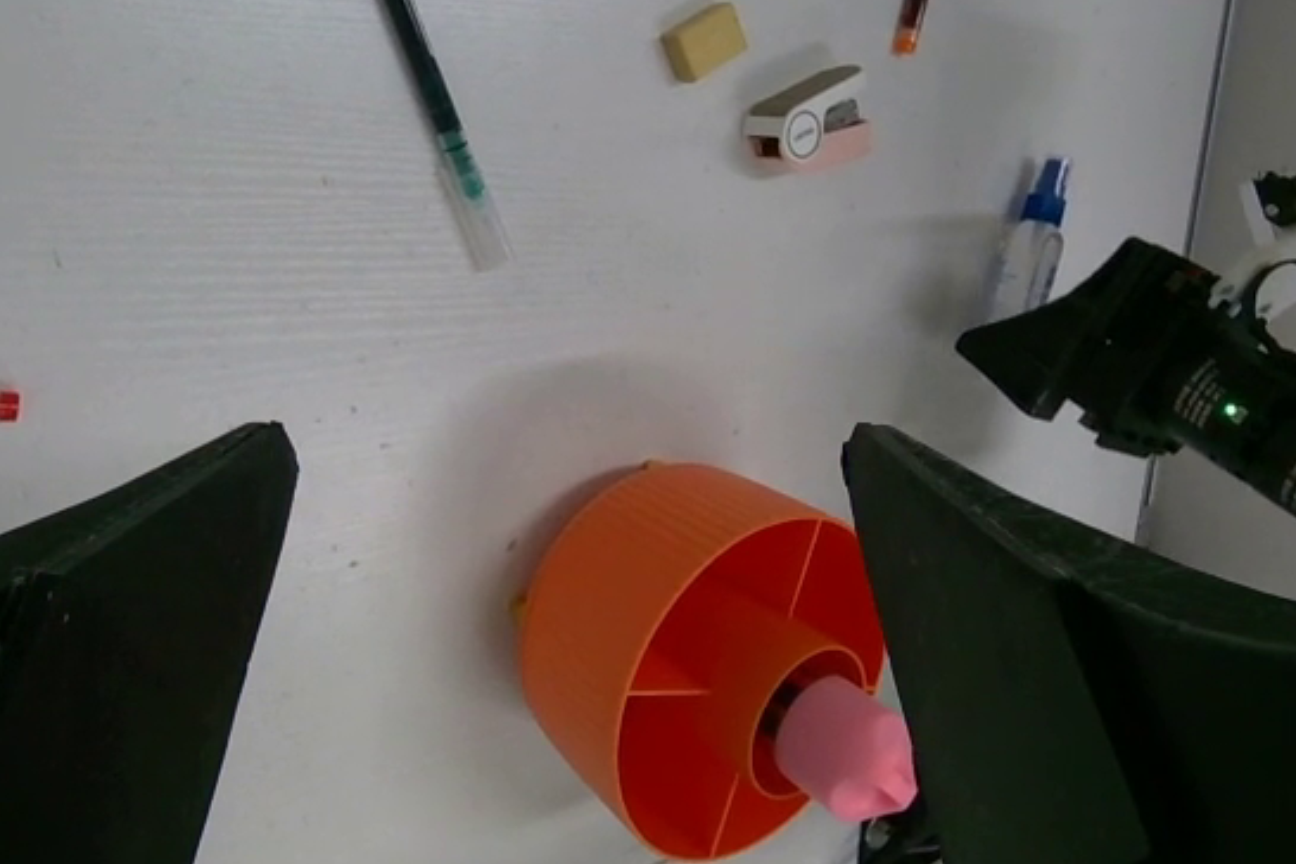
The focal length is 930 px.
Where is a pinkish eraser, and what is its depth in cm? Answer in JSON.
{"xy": [843, 748], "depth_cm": 31.8}
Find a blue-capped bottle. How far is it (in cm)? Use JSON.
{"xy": [1033, 245], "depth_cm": 55.0}
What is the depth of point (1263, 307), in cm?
44.4
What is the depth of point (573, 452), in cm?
41.2
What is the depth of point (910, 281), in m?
0.517
